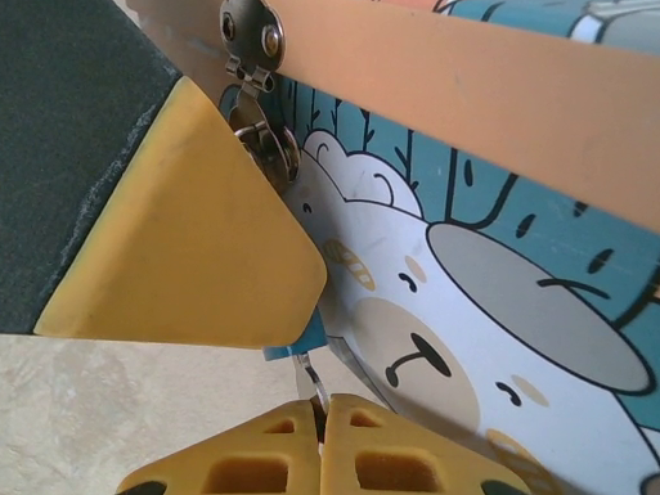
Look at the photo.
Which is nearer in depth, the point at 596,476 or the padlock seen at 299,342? The closer one is the point at 596,476.
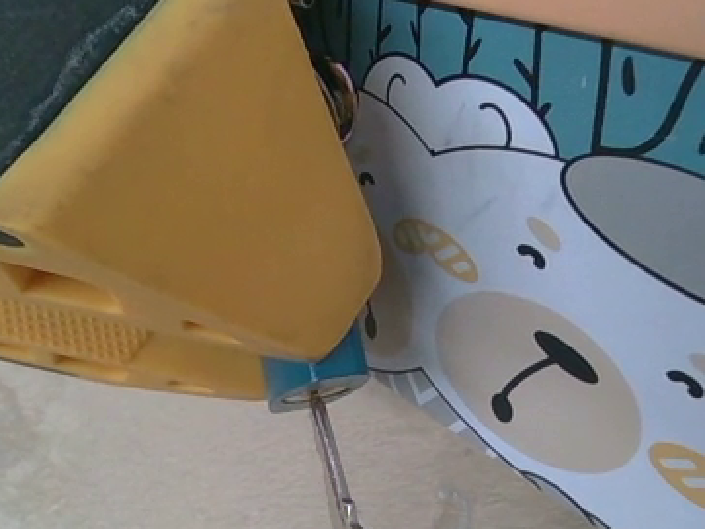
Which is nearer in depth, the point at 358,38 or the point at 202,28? The closer one is the point at 202,28.
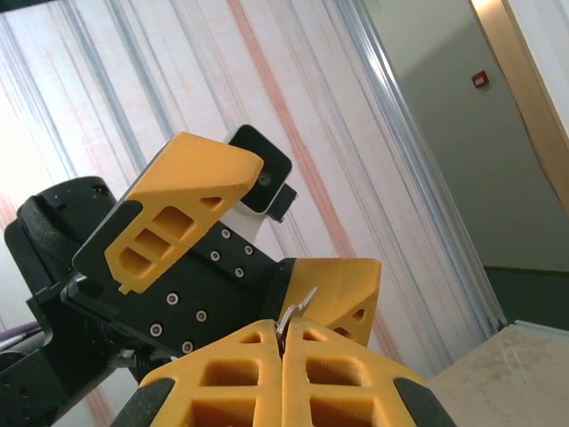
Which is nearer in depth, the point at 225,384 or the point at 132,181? The closer one is the point at 225,384.
